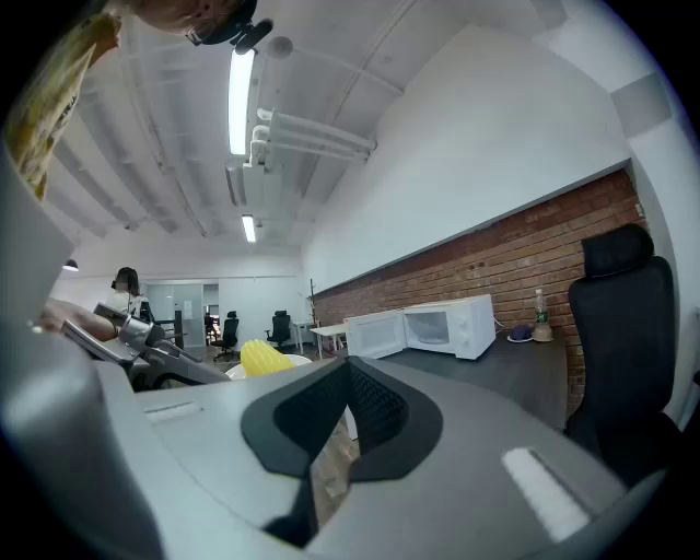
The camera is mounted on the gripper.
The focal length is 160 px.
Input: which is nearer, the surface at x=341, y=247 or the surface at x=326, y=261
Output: the surface at x=341, y=247
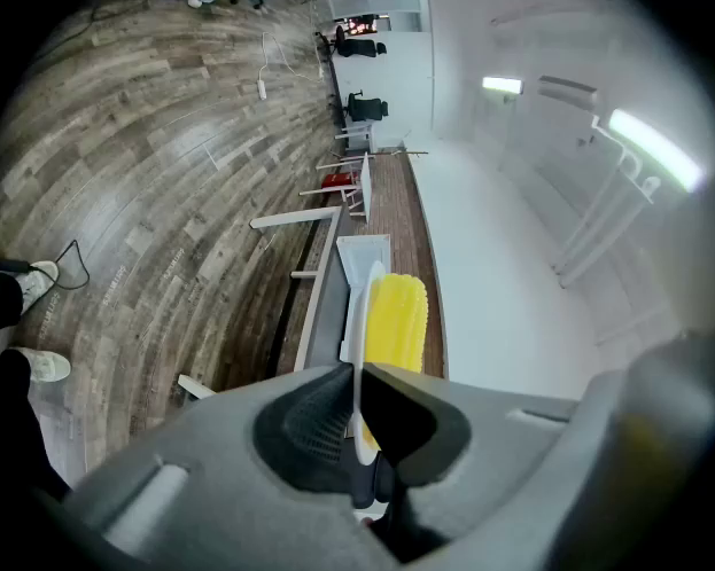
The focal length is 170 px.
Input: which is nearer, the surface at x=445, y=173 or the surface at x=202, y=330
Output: the surface at x=202, y=330
